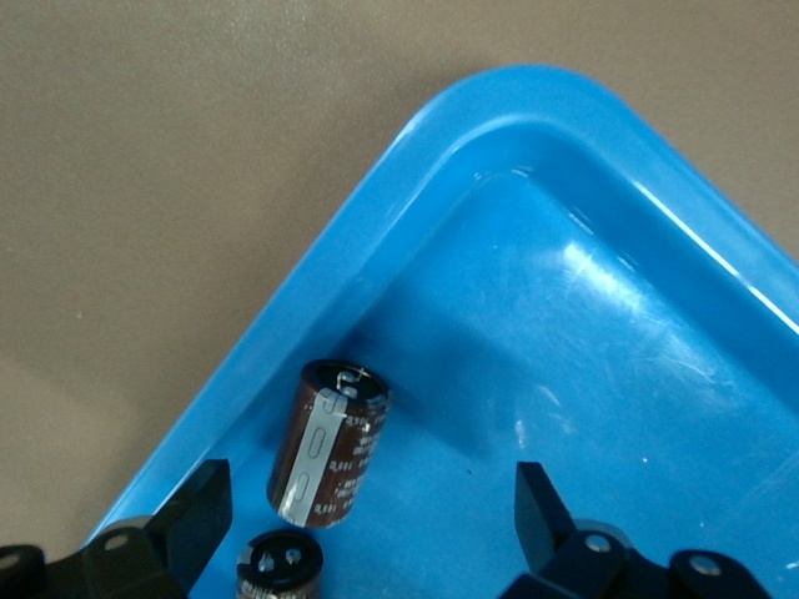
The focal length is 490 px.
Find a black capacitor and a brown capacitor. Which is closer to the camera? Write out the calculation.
Black capacitor: at (280, 569), depth: about 16.8 cm
Brown capacitor: at (328, 443), depth: about 14.1 cm
Depths: 14.1 < 16.8
Closer: brown capacitor
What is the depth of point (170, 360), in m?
0.17
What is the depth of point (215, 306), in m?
0.17
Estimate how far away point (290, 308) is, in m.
0.13
